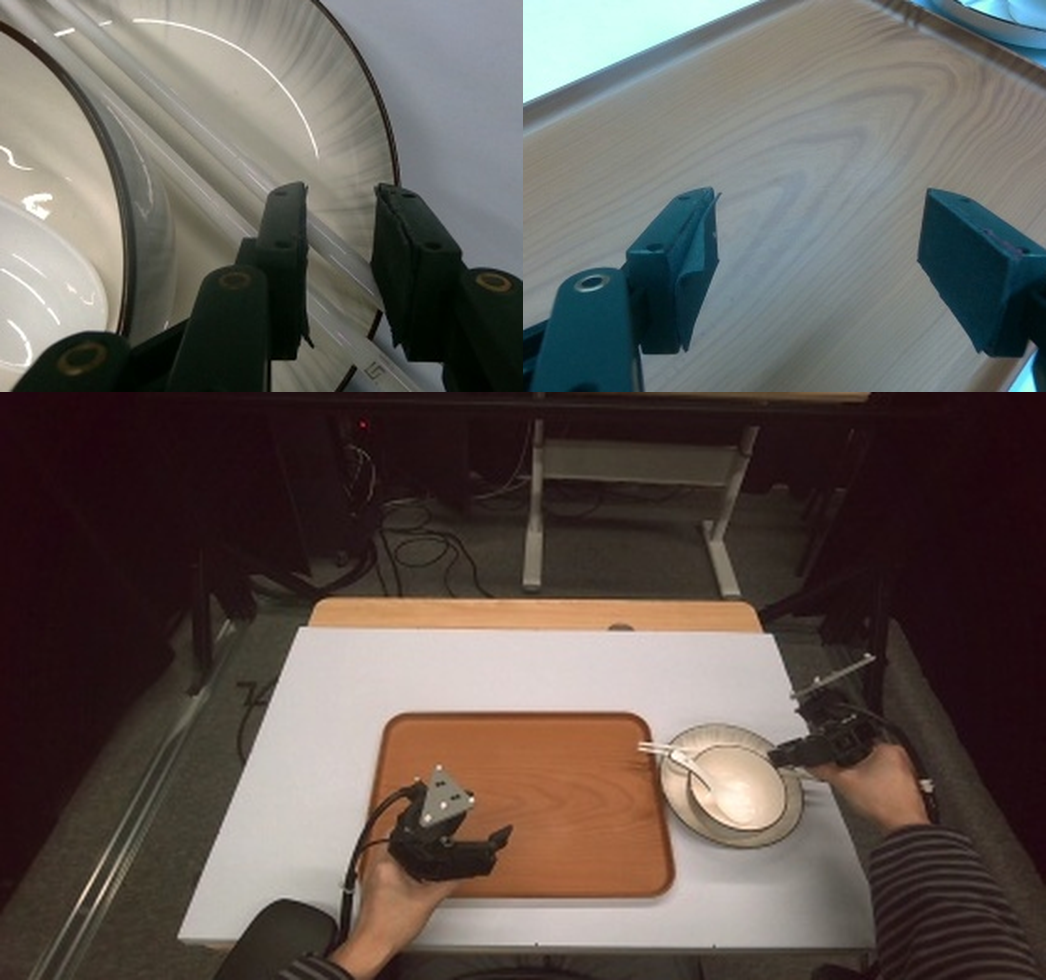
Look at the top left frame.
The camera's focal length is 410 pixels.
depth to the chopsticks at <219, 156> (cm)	13.8
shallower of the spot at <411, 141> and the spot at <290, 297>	spot at <290, 297>
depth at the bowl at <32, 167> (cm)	14.0
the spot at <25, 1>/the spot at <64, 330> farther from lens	spot at <25, 1>
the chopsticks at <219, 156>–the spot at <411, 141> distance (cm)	7.0
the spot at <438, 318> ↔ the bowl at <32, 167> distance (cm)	13.1
